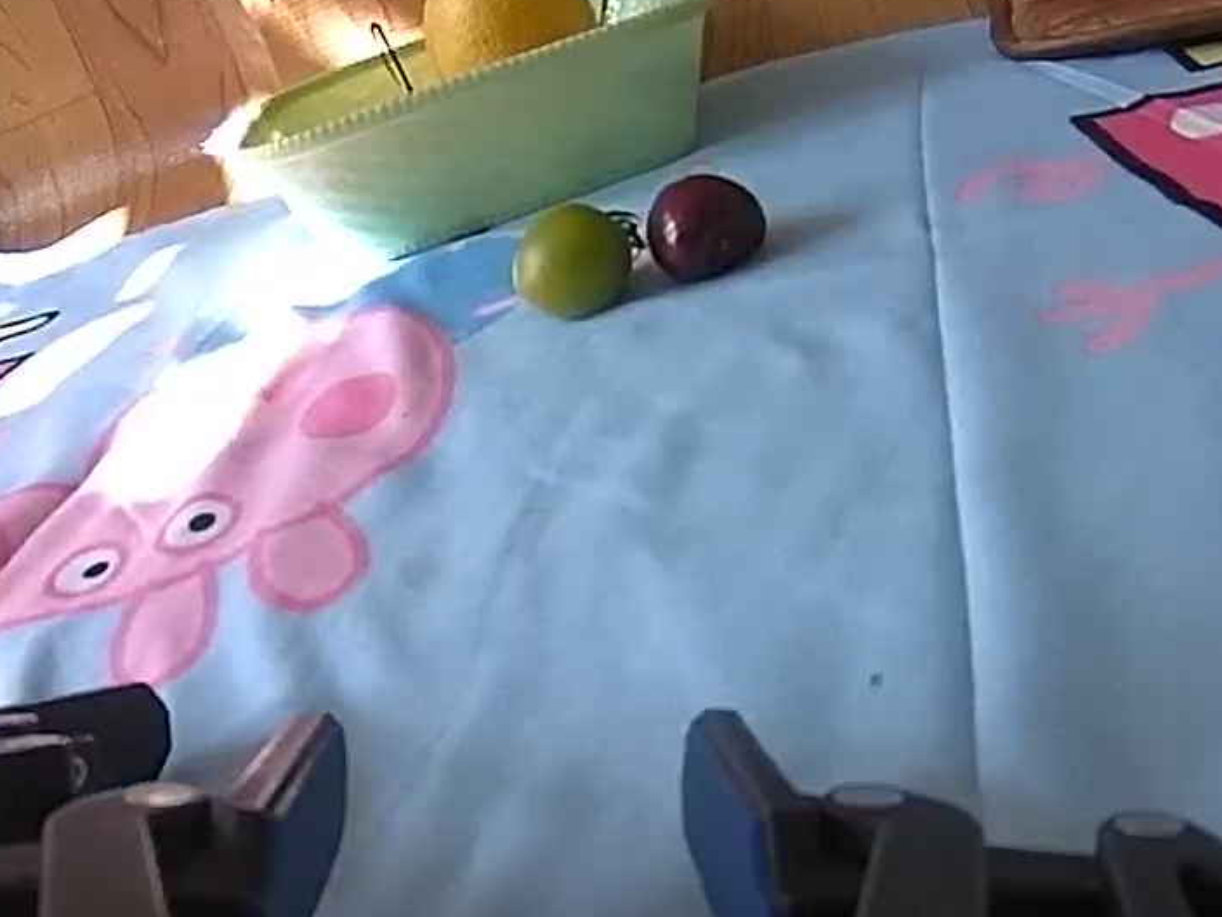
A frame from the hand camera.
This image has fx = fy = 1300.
Question: A list of the two items meant to run from left to right was accidentally written right to left. Which item heads that mistaken list, the dark purple plum near 705,226 or the yellow-orange citrus fruit near 509,9?
Answer: the dark purple plum

Question: From the camera's angle, does the dark purple plum near 705,226 head right if it's pushed away from the yellow-orange citrus fruit near 509,9?
Answer: yes

